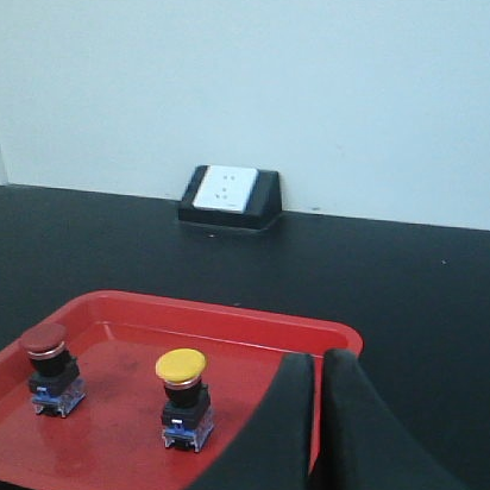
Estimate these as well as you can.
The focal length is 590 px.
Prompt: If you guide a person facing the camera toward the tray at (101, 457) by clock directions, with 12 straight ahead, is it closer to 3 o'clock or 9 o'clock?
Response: 3 o'clock

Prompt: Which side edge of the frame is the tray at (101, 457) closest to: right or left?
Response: left

